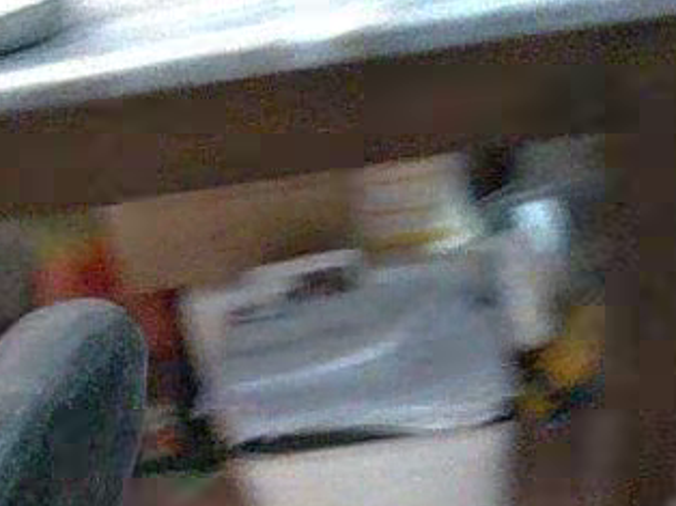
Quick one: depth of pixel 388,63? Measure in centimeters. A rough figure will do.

52 centimetres

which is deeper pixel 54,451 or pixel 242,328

pixel 242,328

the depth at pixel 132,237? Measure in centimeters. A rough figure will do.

109 centimetres

